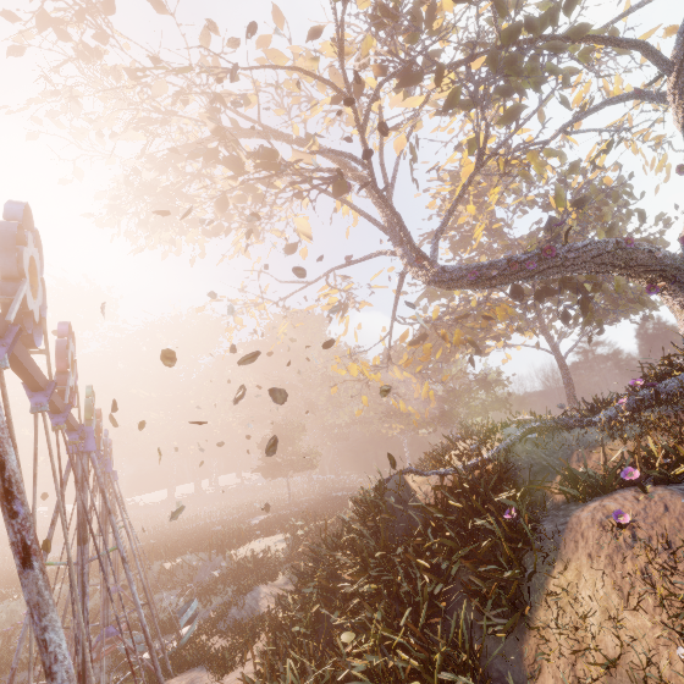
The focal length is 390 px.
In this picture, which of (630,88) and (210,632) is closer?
(210,632)

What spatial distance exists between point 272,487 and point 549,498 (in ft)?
239

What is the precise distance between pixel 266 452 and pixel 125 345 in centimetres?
7105

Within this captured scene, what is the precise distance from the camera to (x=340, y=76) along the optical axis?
16135 mm

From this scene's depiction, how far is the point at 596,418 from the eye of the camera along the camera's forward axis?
11.0 metres

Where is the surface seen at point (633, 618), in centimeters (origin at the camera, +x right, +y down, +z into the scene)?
(436, 415, 574)

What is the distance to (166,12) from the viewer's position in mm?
13202

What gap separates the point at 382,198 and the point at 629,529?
37.7ft

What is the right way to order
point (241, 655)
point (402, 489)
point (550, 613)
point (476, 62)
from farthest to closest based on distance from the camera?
point (476, 62), point (241, 655), point (402, 489), point (550, 613)

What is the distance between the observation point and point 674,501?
6.79 meters

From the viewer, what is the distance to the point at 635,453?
27.1 feet

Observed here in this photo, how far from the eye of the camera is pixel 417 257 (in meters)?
14.1

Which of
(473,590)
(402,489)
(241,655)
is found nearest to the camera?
(473,590)

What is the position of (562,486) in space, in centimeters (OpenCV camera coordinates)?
(490, 323, 861)

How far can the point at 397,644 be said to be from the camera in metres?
7.66

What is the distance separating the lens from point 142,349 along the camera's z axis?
68.2 meters

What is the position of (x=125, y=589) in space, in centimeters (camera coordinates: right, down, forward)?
(-884, 1010, 1552)

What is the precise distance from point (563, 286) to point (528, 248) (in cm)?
216

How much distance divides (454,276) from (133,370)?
6639 cm

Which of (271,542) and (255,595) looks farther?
(271,542)

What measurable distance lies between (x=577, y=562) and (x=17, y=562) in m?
7.85

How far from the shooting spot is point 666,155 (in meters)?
23.4

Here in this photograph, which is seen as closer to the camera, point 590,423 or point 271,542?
point 590,423
